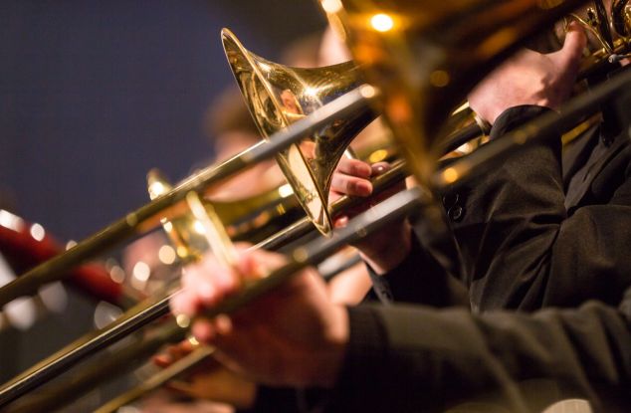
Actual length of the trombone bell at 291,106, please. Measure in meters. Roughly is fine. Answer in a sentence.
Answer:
I'd say 0.21 m.
